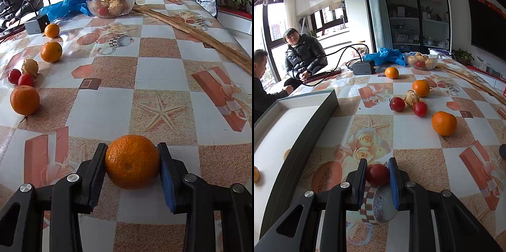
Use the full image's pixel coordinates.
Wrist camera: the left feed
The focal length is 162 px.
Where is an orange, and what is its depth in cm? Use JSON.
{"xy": [132, 161], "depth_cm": 9.0}
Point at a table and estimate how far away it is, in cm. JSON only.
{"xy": [157, 73], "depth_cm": 19.1}
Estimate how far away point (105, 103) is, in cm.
16.3
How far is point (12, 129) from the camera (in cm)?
14.4
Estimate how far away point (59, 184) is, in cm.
6.7
